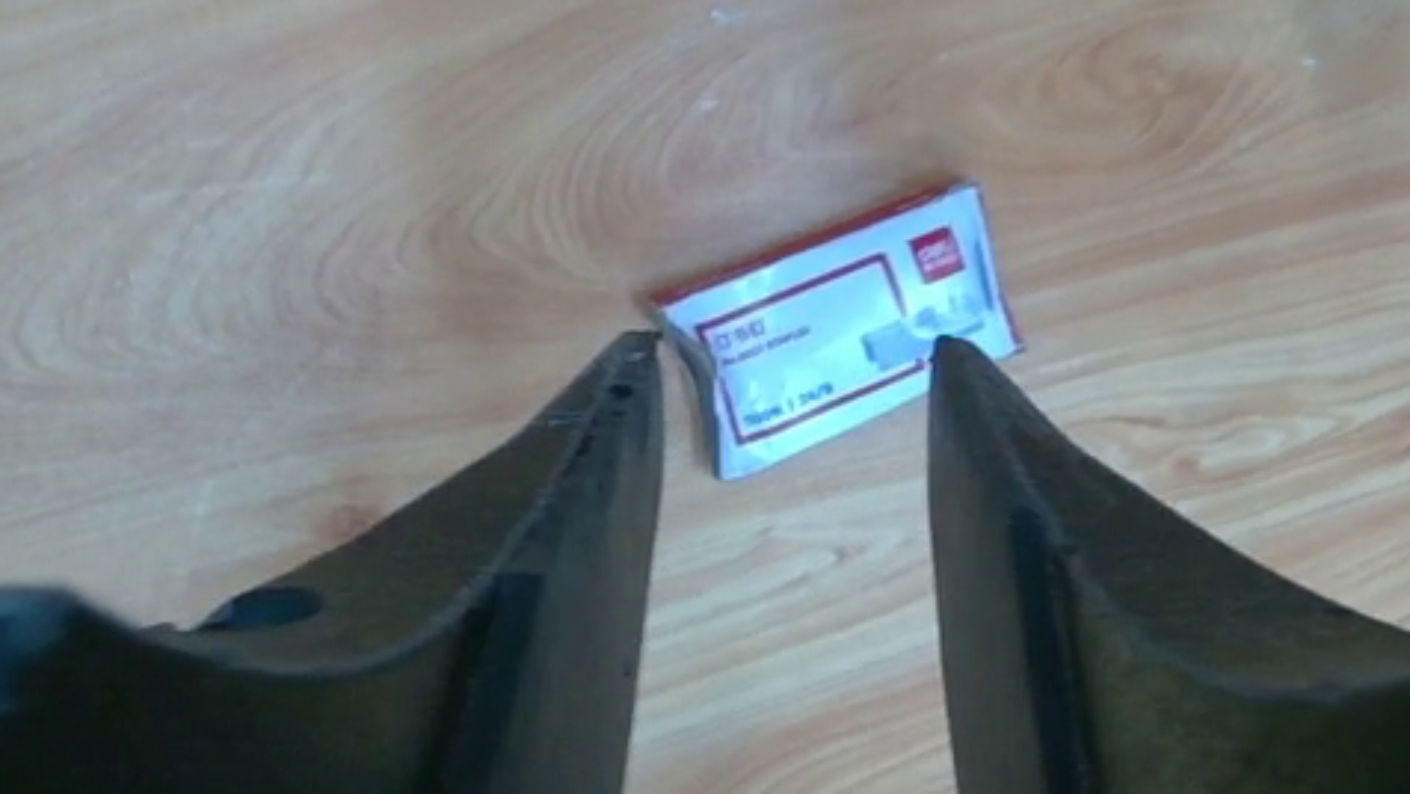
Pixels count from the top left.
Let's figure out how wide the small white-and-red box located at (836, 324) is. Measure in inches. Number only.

1.5

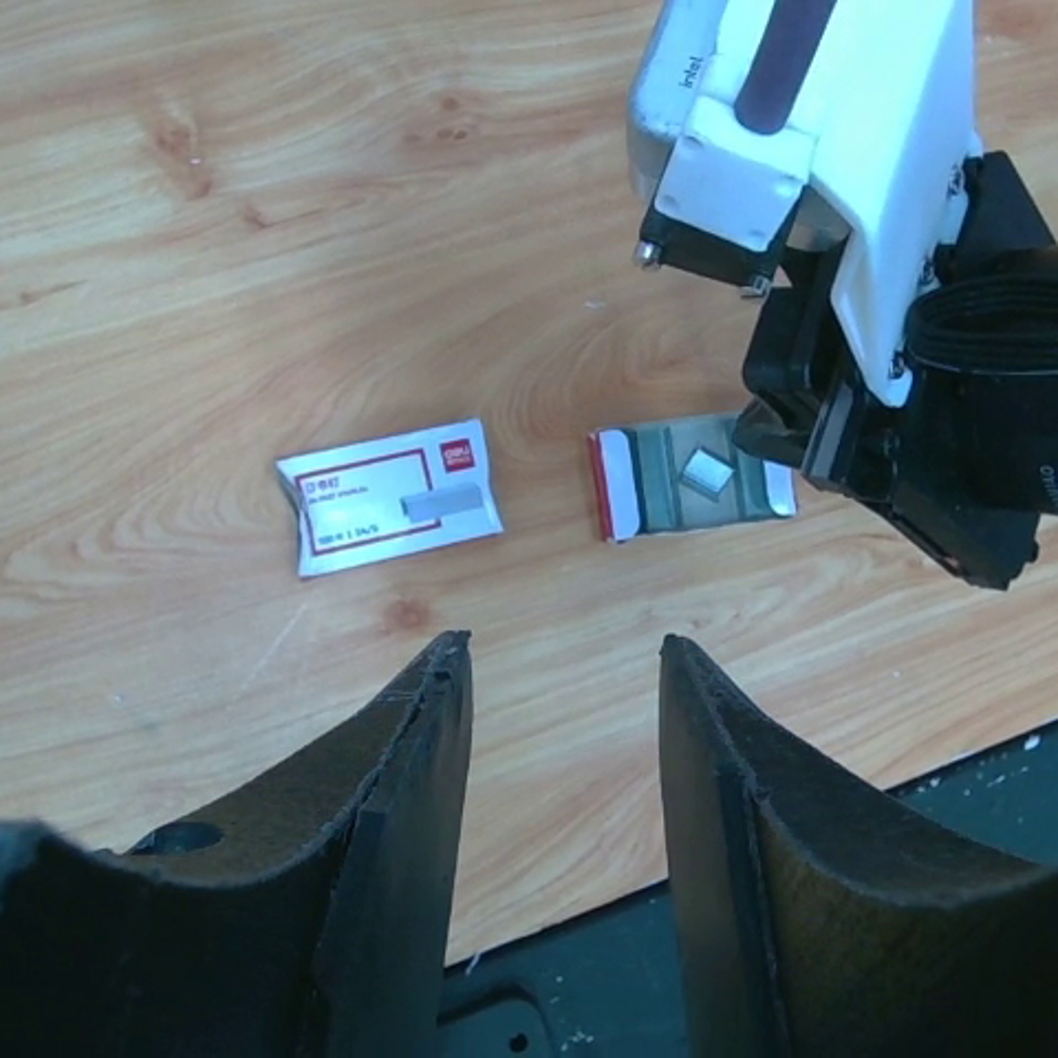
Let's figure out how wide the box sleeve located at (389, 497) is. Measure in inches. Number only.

1.5

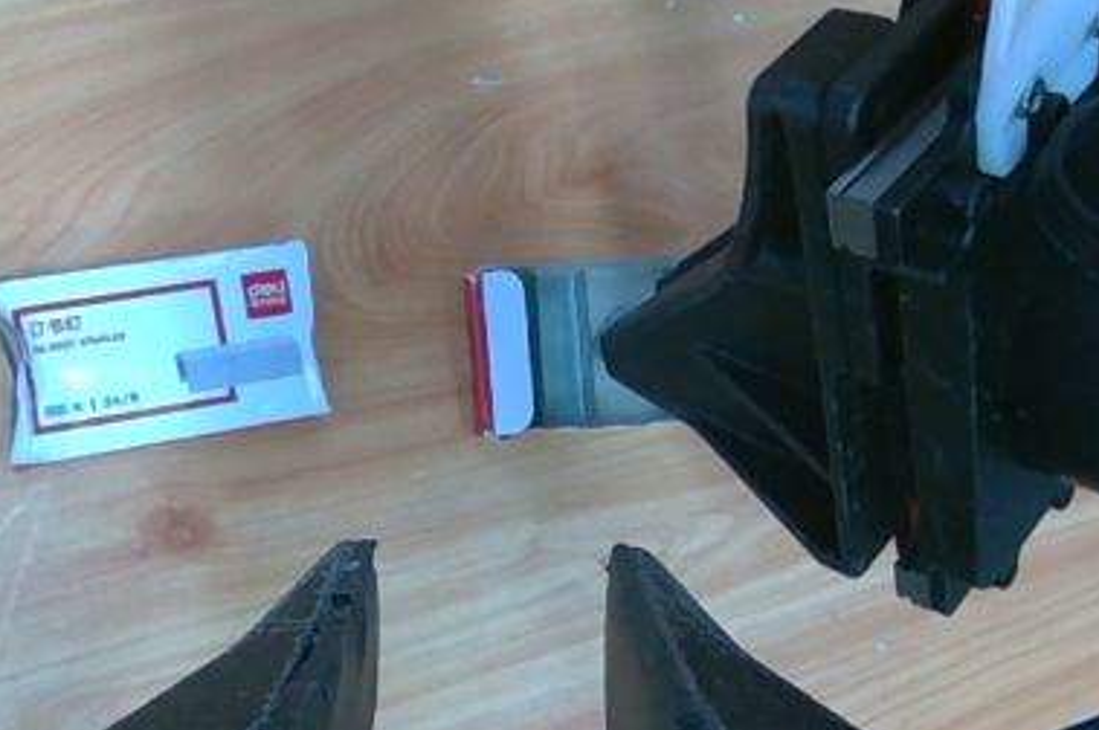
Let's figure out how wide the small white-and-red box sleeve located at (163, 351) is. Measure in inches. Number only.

1.5

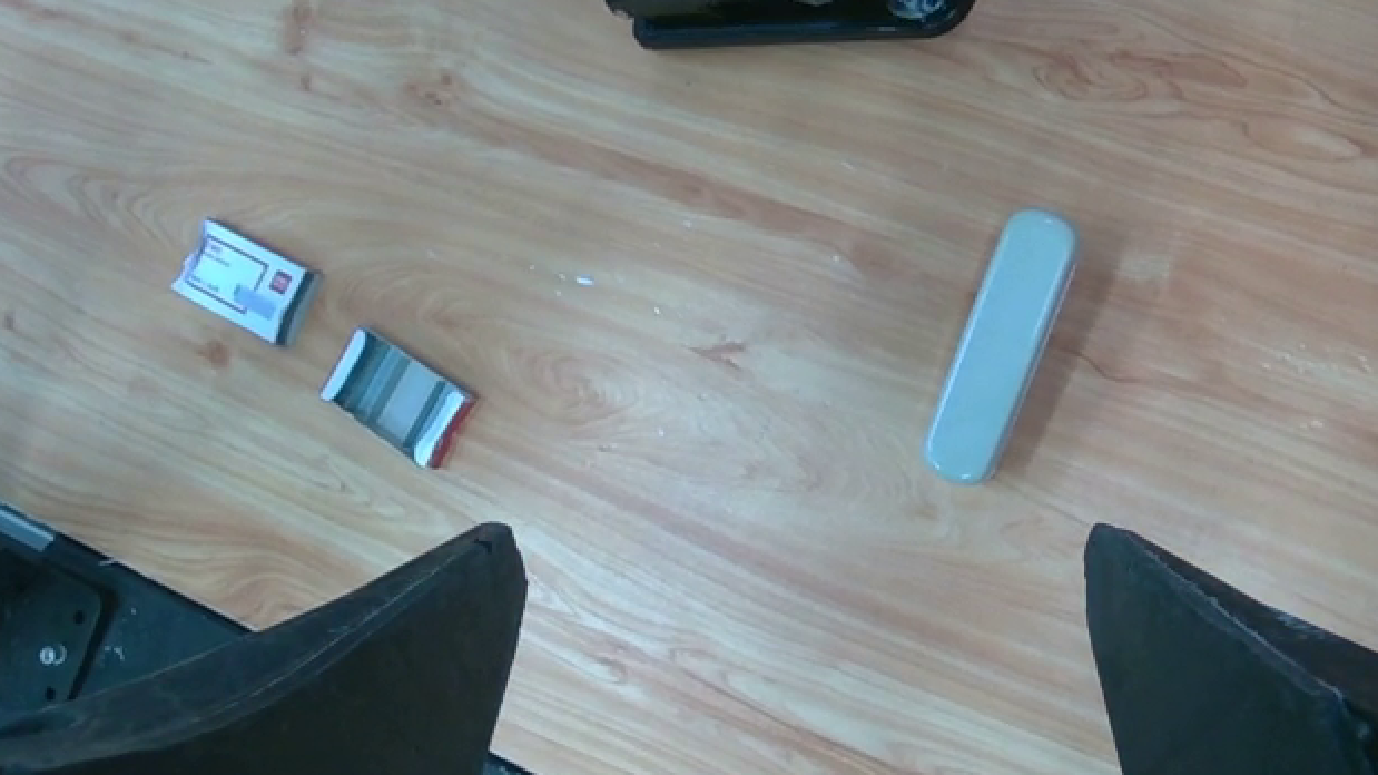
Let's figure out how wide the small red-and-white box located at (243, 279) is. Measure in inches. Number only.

1.6

